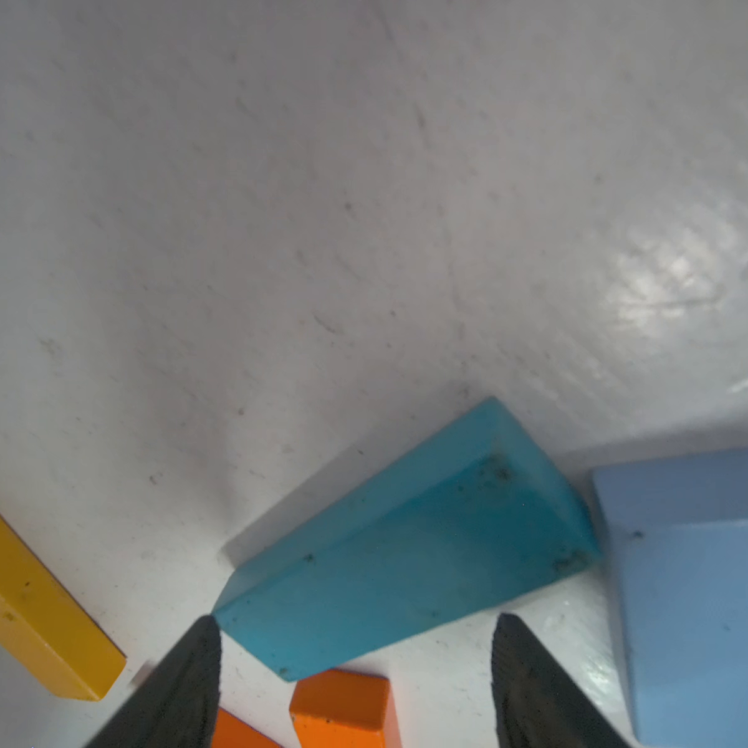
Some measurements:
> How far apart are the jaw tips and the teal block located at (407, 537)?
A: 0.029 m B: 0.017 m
A: 0.029 m
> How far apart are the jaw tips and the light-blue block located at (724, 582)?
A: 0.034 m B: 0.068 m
B: 0.068 m
